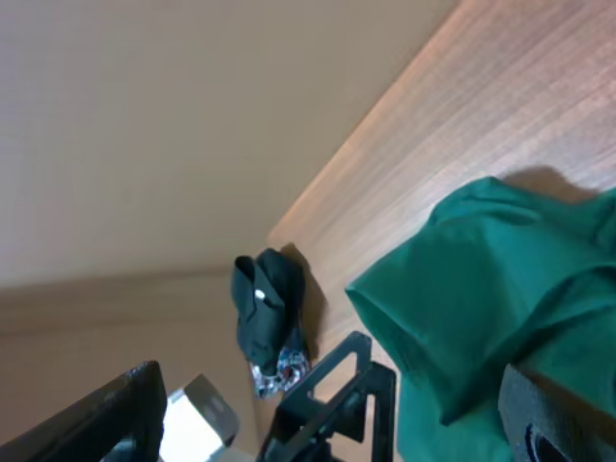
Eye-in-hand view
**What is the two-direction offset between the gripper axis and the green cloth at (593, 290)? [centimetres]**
right 15, down 7

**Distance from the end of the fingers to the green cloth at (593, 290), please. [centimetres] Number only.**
22

